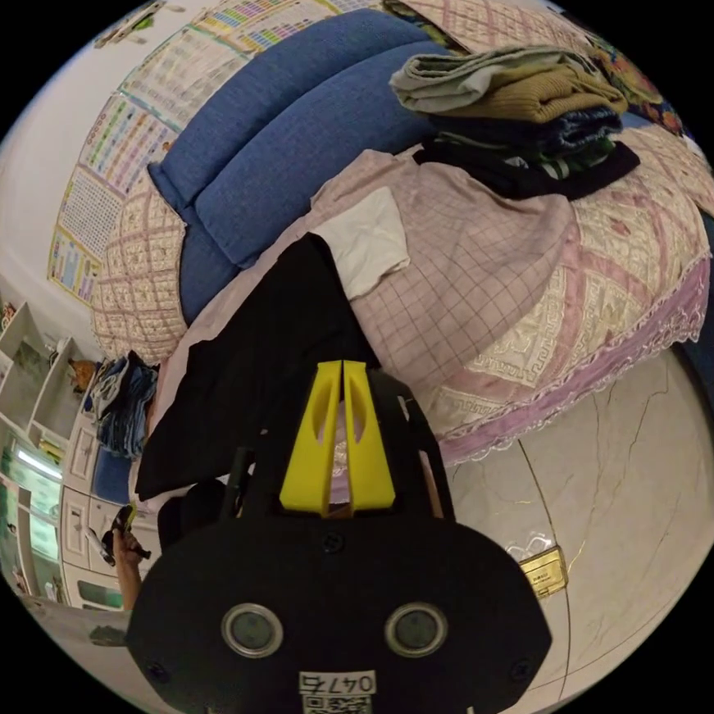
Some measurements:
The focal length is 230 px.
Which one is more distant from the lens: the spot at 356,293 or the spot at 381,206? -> The spot at 381,206.
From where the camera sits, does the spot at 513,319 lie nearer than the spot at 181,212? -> Yes.
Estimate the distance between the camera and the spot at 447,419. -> ~13.1 in.
